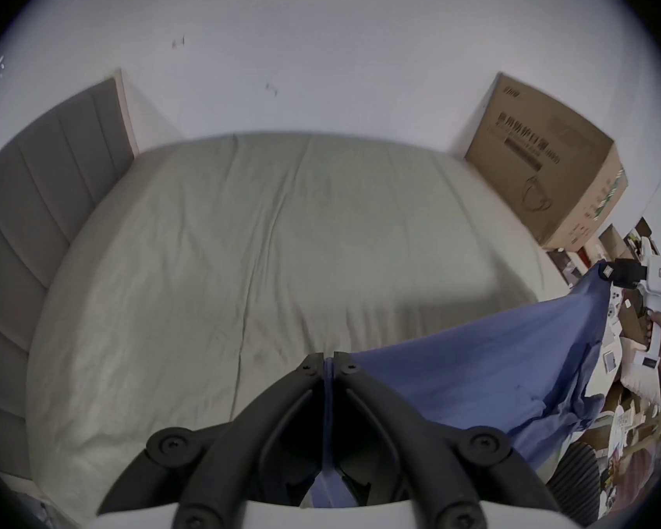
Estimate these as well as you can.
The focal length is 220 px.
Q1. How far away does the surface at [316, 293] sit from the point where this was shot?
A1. That's 13.2 inches.

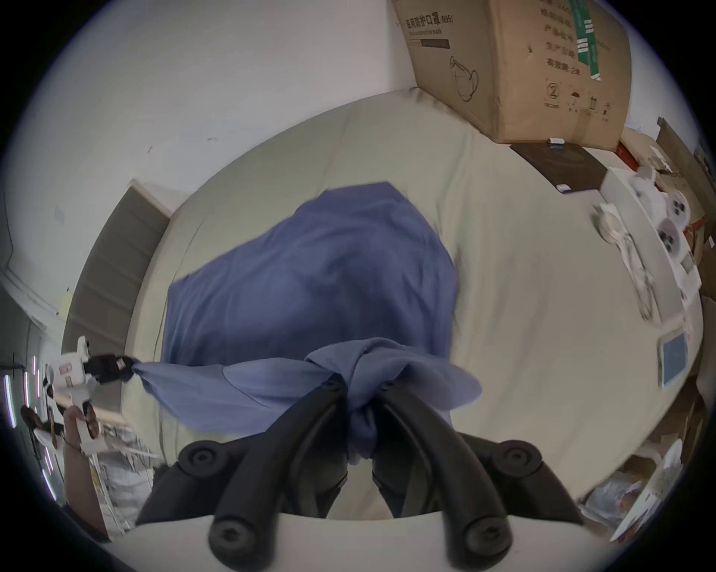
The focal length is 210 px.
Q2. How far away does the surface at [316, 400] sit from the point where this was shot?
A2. That's 3.0 inches.

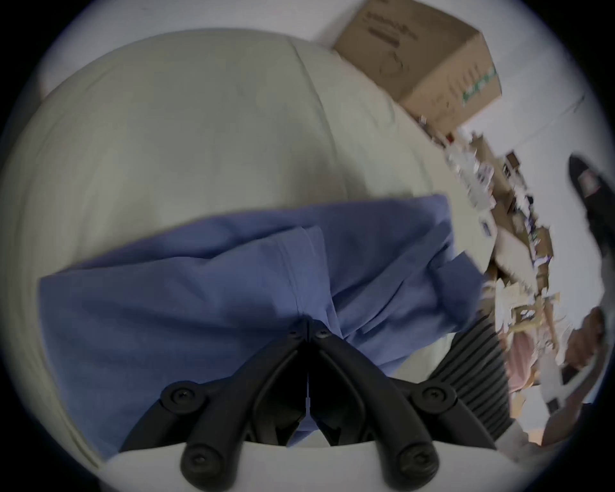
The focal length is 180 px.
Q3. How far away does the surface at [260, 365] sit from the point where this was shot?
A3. That's 2.5 inches.

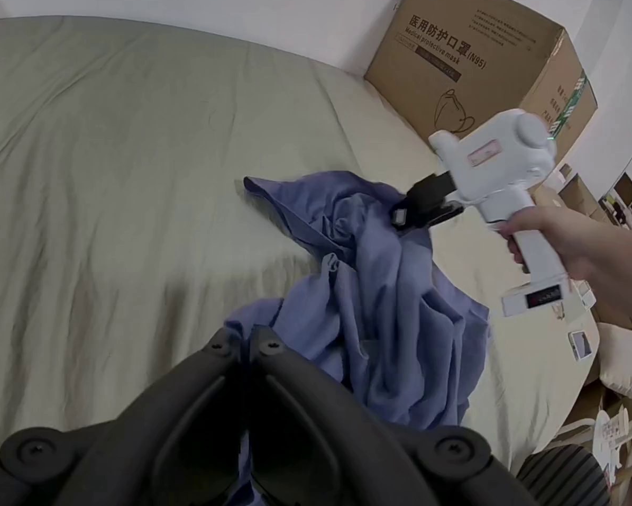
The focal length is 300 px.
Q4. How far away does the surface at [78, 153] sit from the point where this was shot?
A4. That's 9.5 inches.

